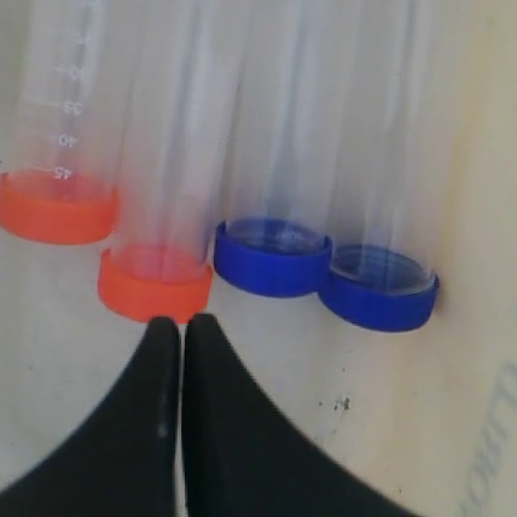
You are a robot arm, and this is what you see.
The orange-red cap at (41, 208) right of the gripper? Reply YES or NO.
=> NO.
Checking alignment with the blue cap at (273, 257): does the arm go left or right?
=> Right.
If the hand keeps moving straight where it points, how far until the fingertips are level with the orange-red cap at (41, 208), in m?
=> 0.047 metres.
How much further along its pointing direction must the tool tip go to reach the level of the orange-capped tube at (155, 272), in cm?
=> 5.0 centimetres.
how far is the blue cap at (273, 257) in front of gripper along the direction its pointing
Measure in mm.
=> 44 millimetres.
